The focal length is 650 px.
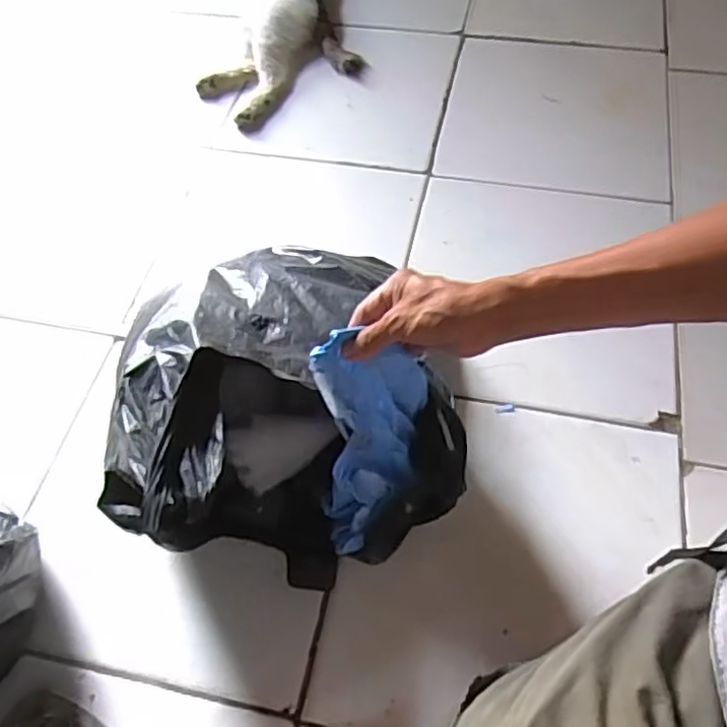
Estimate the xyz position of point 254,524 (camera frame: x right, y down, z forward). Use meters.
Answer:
(-0.095, 0.140, 0.597)

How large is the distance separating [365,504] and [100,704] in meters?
0.280

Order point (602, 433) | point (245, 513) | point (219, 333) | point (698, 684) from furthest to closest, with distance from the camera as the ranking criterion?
point (602, 433), point (245, 513), point (219, 333), point (698, 684)

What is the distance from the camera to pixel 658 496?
62.9 cm

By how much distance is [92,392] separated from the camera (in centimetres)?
72.1

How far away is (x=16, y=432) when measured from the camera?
0.713 meters

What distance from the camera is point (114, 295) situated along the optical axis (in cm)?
81.3

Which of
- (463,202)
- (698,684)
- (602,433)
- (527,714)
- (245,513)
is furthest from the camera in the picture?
(463,202)

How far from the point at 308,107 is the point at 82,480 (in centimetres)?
56.4

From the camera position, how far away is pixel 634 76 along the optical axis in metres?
0.902

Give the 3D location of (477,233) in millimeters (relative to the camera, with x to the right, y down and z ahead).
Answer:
(148, -170, 815)

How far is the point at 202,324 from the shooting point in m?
0.545

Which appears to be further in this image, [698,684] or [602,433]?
[602,433]

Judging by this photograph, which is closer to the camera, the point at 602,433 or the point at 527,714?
the point at 527,714

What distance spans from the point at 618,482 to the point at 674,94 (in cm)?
59.0

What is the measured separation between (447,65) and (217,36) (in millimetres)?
359

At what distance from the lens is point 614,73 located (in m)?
0.908

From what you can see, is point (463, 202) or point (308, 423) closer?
point (308, 423)

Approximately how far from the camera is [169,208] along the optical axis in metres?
0.867

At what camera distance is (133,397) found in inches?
20.86

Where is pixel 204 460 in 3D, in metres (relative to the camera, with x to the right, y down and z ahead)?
(-0.116, 0.069, 0.495)

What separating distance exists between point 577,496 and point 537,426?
78mm

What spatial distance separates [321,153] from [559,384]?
44.7 centimetres
